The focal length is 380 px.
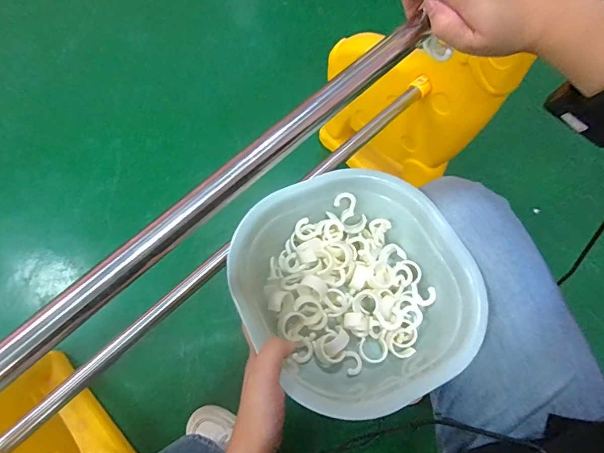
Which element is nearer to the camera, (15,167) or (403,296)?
(403,296)

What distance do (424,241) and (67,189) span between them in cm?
97.5

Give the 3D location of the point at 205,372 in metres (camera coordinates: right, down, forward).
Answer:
(-0.217, 0.328, 0.856)

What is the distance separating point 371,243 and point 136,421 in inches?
26.61

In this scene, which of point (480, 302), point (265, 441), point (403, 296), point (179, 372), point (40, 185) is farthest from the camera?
point (40, 185)

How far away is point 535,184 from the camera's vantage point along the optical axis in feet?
3.156

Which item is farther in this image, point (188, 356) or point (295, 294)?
point (188, 356)

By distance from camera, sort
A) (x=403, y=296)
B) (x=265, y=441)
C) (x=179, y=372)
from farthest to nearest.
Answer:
(x=179, y=372) > (x=403, y=296) > (x=265, y=441)

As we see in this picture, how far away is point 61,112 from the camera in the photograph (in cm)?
109.7

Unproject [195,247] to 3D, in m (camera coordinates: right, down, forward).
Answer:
(-0.272, 0.055, 0.979)

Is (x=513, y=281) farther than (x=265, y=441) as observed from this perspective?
Yes

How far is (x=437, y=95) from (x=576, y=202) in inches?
20.33

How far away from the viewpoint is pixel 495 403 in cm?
41.0

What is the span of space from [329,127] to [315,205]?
1.841 feet

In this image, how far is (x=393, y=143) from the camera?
79.8 cm

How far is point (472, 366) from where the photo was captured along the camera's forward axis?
0.422 m

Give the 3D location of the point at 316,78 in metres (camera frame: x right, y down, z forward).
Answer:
(0.047, -0.494, 1.296)

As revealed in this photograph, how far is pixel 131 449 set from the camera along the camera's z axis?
762 mm

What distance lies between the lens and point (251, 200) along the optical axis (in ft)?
3.408

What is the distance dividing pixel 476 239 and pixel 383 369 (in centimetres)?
17.3

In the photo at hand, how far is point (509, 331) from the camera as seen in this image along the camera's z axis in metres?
0.400

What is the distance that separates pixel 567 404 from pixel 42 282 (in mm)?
1031

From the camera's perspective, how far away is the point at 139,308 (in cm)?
91.9
